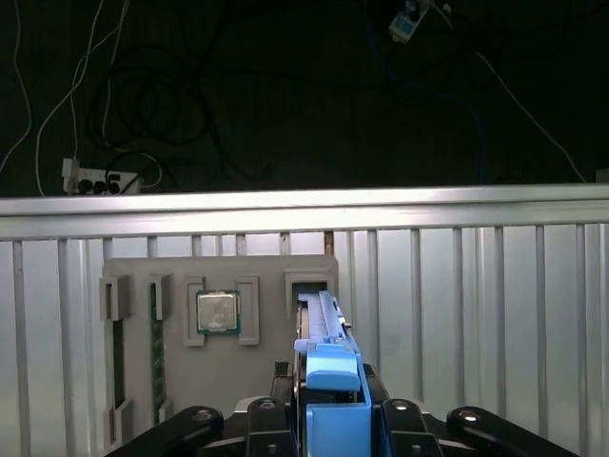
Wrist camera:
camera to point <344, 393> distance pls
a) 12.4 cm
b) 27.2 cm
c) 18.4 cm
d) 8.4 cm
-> a) 12.4 cm
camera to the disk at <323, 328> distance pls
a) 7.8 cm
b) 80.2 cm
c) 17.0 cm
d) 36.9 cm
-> c) 17.0 cm
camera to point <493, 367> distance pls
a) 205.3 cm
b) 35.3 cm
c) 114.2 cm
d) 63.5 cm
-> b) 35.3 cm
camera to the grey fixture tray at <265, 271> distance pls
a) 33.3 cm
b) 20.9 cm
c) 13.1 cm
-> a) 33.3 cm
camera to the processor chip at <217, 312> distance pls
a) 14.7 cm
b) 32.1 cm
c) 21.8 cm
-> b) 32.1 cm
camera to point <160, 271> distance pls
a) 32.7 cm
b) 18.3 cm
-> a) 32.7 cm
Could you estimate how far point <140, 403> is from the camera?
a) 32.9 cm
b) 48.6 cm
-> a) 32.9 cm
